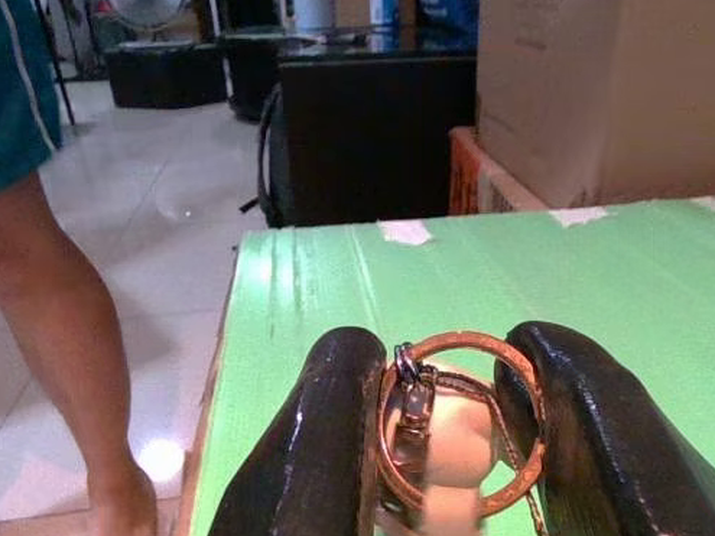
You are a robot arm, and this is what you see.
Input: How far from point [577, 119] is the point at [445, 431]?
Output: About 48.7 centimetres
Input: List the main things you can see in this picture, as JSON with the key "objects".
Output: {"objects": ["black gripper fingers", "copper-coloured ring", "metal clasp", "thin cord or chain", "green surface", "cardboard box", "orange crate", "person's leg", "tiled floor", "fan"]}
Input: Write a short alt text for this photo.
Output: Two black gripper fingers are around a copper-coloured ring with a metal clasp, above a green surface in a cluttered room.
Input: How far from the camera would you say the point at [445, 431] is?
Output: About 8.8 centimetres
Input: Let me know the depth of point [449, 194].
Output: About 92.3 centimetres
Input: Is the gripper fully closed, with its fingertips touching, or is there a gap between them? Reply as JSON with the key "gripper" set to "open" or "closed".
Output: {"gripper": "open"}
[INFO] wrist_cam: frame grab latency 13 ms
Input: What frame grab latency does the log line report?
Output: The log line reports a frame grab latency of 13 ms.
Input: Say how much deeper point [6, 481] sits than point [473, 434].
Output: About 83.7 centimetres
